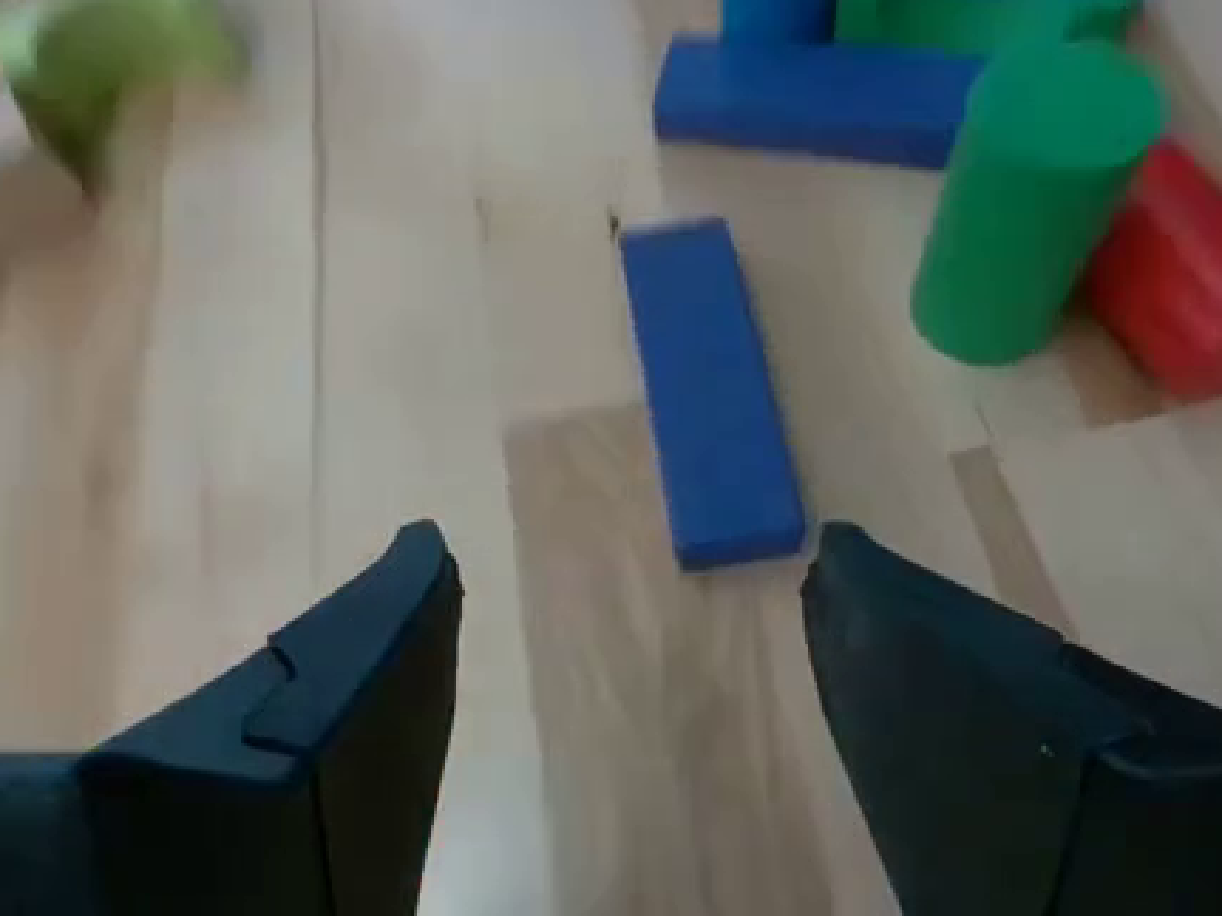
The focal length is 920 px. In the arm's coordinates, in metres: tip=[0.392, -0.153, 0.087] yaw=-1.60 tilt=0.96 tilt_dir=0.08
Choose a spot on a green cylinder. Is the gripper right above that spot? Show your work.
Green cylinder: at (1033, 191)
Spot straight below the gripper: (661, 738)
Gap right in the picture ~ 0.068 m
Gap up in the picture ~ 0.067 m
Picture right, in the arm's axes = (cos(yaw), sin(yaw)) = (cos(-1.60), sin(-1.60)) = (-0.029, -1.000)
Picture up, in the arm's axes = (-sin(yaw), cos(yaw)) = (1.000, -0.029)
Move = gap right * picture right + gap up * picture up = 0.068 * (-0.029, -1.000) + 0.067 * (1.000, -0.029) = (0.065, -0.070) m
Goal = tip + move = (0.392, -0.153) + (0.065, -0.070) = (0.457, -0.223) m
Distance to move = sqrt(0.065**2 + (-0.070)**2) = 0.096 m
Lined up (within 0.02 m)? 0.096 >= 0.02, so no
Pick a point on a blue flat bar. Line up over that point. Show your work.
Blue flat bar: at (713, 429)
Spot straight below the gripper: (661, 738)
Gap right in the picture ~ 0.015 m
Gap up in the picture ~ 0.053 m
Picture right, in the arm's axes = (cos(yaw), sin(yaw)) = (cos(-1.60), sin(-1.60)) = (-0.029, -1.000)
Picture up, in the arm's axes = (-sin(yaw), cos(yaw)) = (1.000, -0.029)
Move = gap right * picture right + gap up * picture up = 0.015 * (-0.029, -1.000) + 0.053 * (1.000, -0.029) = (0.053, -0.017) m
Goal = tip + move = (0.392, -0.153) + (0.053, -0.017) = (0.445, -0.170) m
Distance to move = sqrt(0.053**2 + (-0.017)**2) = 0.056 m
Lined up before the move (within 0.02 m)? 0.056 >= 0.02, so no
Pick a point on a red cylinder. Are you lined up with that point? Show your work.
Red cylinder: at (1189, 267)
Spot straight below the gripper: (661, 738)
Gap right in the picture ~ 0.103 m
Gap up in the picture ~ 0.070 m
Picture right, in the arm's axes = (cos(yaw), sin(yaw)) = (cos(-1.60), sin(-1.60)) = (-0.029, -1.000)
Picture up, in the arm's axes = (-sin(yaw), cos(yaw)) = (1.000, -0.029)
Move = gap right * picture right + gap up * picture up = 0.103 * (-0.029, -1.000) + 0.070 * (1.000, -0.029) = (0.067, -0.105) m
Goal = tip + move = (0.392, -0.153) + (0.067, -0.105) = (0.459, -0.258) m
Distance to move = sqrt(0.067**2 + (-0.105)**2) = 0.125 m
Lined up (within 0.02 m)? 0.125 >= 0.02, so no
